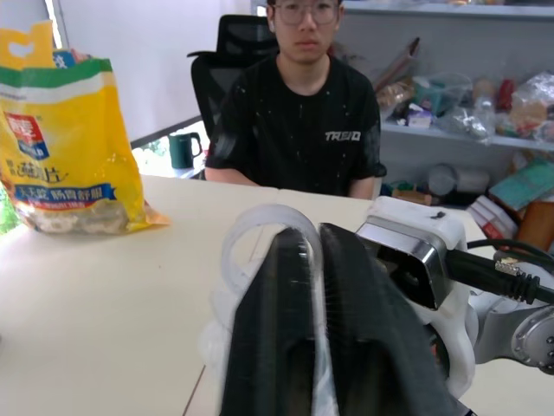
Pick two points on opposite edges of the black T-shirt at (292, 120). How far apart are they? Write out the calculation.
True size ≈ 42.6 cm
Endpoints: (222, 111), (379, 133)
Size in pixels = √((379 - 222)² + (133 - 111)²) = 159 px
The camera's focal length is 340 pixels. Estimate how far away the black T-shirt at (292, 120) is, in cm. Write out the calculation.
Depth = focal length · true size / size in pixels = 340 · 42.6 / 159 = 91.1 cm
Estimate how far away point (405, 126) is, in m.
1.434
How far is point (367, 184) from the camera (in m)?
0.960
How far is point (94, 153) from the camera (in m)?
0.442
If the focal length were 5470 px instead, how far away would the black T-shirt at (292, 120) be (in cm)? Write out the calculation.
Depth = focal length · true size / size in pixels = 5470 · 42.6 / 159 = 1465.5 cm
